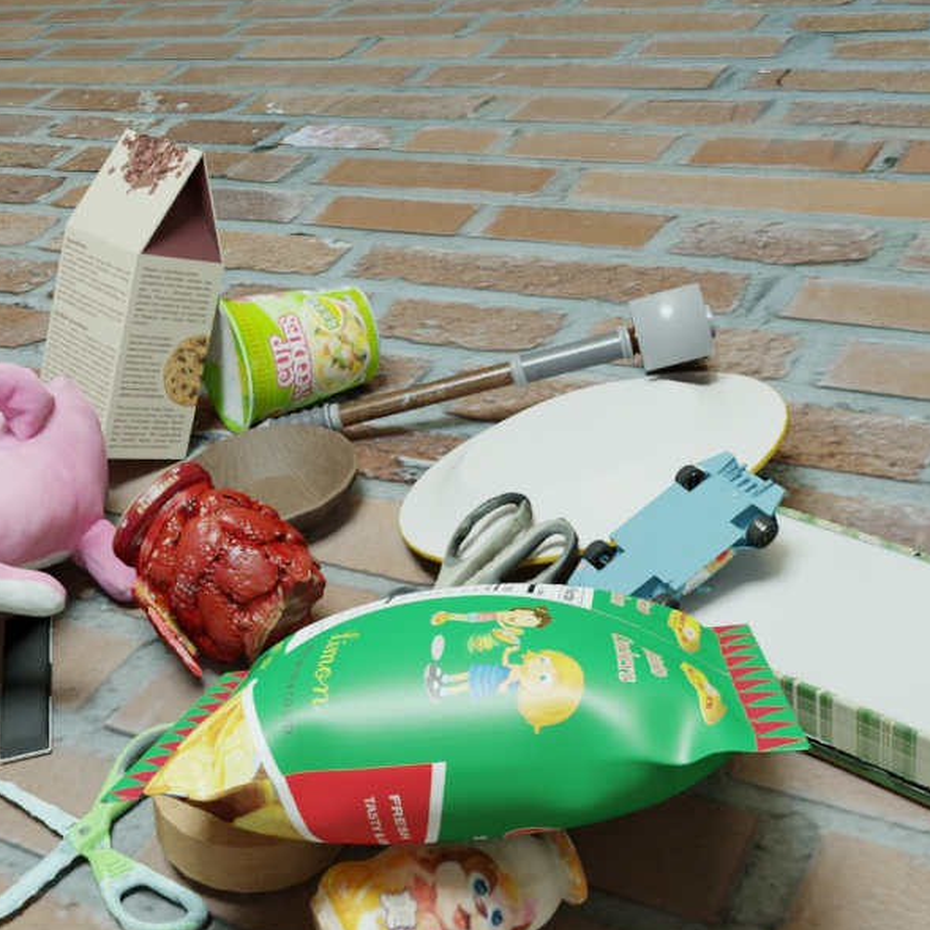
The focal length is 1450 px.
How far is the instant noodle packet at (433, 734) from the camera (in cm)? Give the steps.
Endpoints: (151, 752), (776, 676)
Real size ≈ 26.4 cm
Apparent size = sqrt((776 - 151)^2 + (752 - 676)^2) = 630 px
Depth = focal length * real size / apparent size = 1450 * 26.4 / 630 = 60.8 cm
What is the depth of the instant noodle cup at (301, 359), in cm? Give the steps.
Endpoints: (205, 361), (379, 361)
Real size ≈ 12.2 cm
Apparent size = 379 - 205 = 174 px
Depth = focal length * real size / apparent size = 1450 * 12.2 / 174 = 101.7 cm
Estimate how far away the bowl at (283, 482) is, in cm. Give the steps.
Endpoints: (189, 460), (357, 460)
Real size ≈ 10.6 cm
Apparent size = 357 - 189 = 168 px
Depth = focal length * real size / apparent size = 1450 * 10.6 / 168 = 91.5 cm
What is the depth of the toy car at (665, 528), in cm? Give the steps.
Endpoints: (574, 585), (733, 455)
Real size ≈ 10.1 cm
Apparent size = sqrt((733 - 574)^2 + (585 - 455)^2) = 205 px
Depth = focal length * real size / apparent size = 1450 * 10.1 / 205 = 71.4 cm
